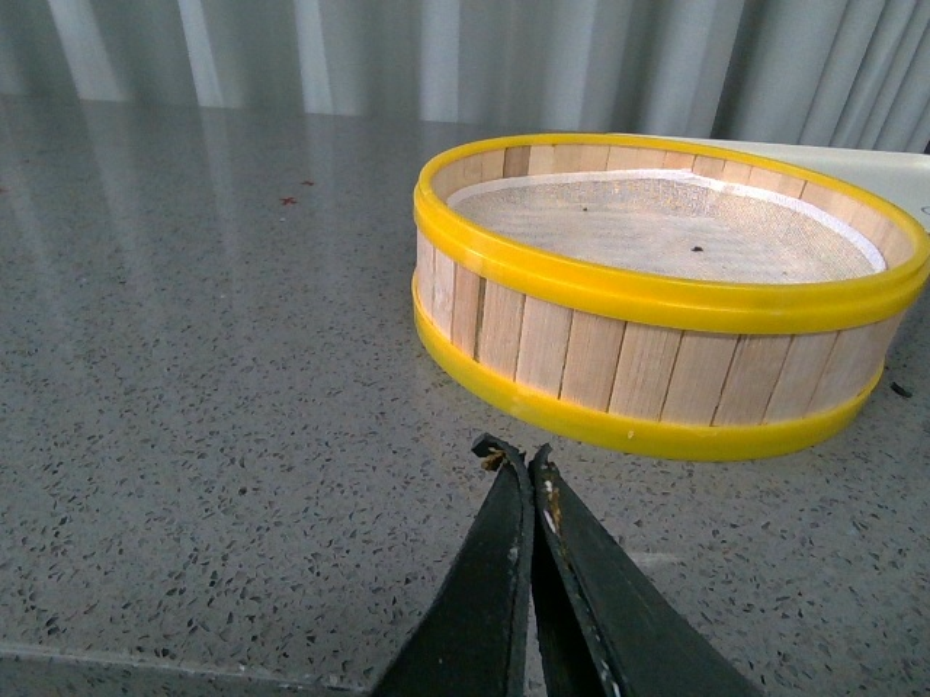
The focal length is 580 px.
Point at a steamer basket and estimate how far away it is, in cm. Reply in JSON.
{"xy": [612, 356], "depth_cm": 19.2}
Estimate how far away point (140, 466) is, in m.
0.192
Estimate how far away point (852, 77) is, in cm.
65.6
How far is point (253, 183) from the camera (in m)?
0.468
